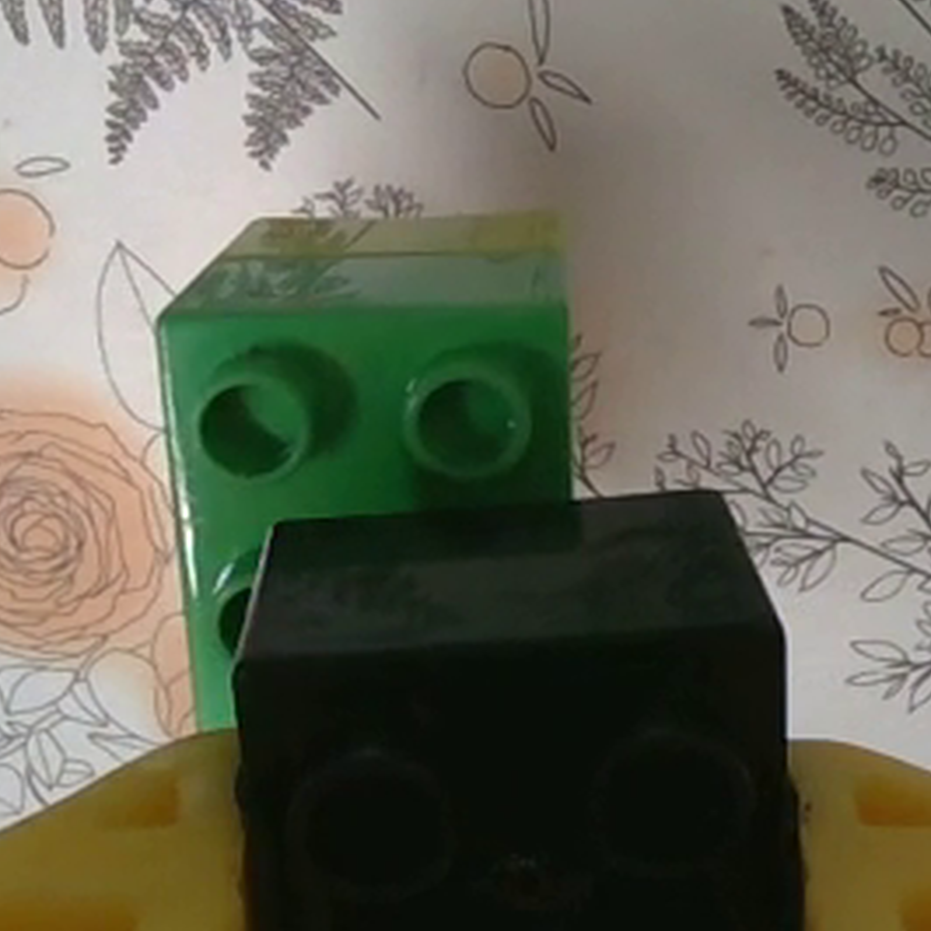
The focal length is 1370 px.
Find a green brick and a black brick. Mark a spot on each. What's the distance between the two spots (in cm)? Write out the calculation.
Green brick: at (376, 418), depth ≈ 9.6 cm
Black brick: at (516, 803), depth ≈ 7.8 cm
Offset across the image ≈ 2.3 cm
Depth offset = 9.6 - 7.8 = 1.8 cm
Straight-line distance = √(offset across the image² + depth offset²) = √(2.3² + 1.8²) = 2.9 cm
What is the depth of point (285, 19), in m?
0.173
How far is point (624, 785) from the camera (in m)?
0.076
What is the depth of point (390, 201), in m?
0.178
